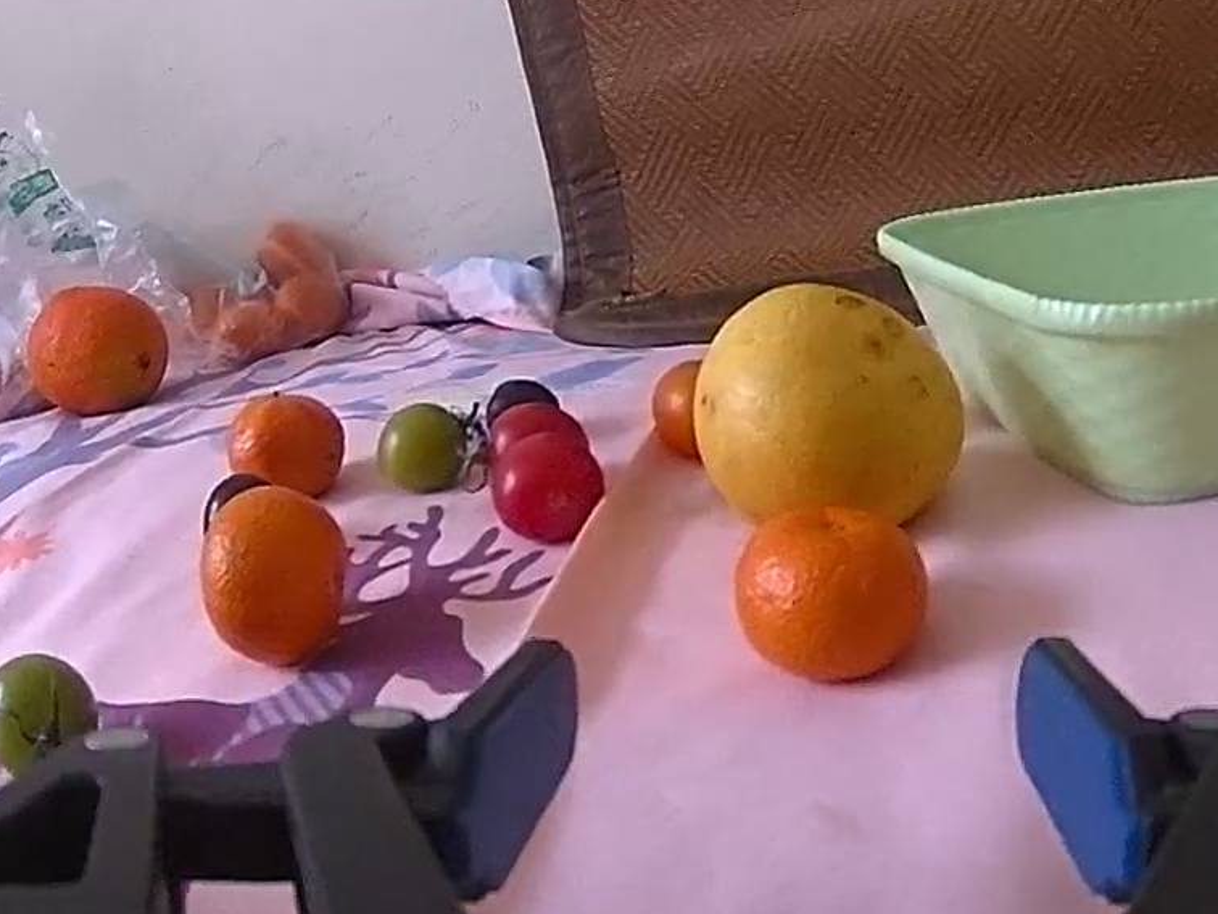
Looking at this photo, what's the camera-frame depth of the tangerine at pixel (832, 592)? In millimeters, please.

It's roughly 226 mm from the lens.

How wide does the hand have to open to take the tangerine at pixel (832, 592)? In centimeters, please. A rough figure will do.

Around 4 cm across.

